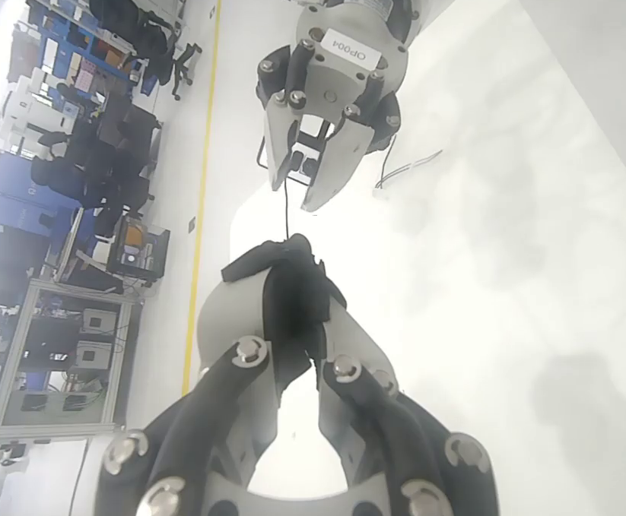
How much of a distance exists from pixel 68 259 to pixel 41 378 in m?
1.163

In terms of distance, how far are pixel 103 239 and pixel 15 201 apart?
2.737m

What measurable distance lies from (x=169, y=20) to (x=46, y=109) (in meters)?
2.416

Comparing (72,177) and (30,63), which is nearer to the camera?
(72,177)

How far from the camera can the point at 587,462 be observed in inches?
9.31

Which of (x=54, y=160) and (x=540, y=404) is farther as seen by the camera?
(x=54, y=160)

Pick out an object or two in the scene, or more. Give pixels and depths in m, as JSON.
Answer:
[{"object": "paper-like label", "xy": [351, 47], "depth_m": 0.222}]

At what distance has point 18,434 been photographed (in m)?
2.304

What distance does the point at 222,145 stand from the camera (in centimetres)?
277.3

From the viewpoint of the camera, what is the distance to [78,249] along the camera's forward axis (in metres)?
2.948

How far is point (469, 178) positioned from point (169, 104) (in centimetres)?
510.0

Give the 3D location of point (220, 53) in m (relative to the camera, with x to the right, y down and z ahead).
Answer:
(-0.921, -1.992, 3.444)

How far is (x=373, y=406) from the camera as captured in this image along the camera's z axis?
81mm

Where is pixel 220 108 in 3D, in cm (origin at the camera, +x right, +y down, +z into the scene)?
(-81.8, -129.3, 302.9)

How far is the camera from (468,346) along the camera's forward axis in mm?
318

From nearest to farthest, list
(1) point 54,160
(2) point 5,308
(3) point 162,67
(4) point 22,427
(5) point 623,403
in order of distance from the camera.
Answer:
(5) point 623,403, (4) point 22,427, (2) point 5,308, (1) point 54,160, (3) point 162,67

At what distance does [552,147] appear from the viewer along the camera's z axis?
31.8cm

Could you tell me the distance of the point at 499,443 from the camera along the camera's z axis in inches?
10.92
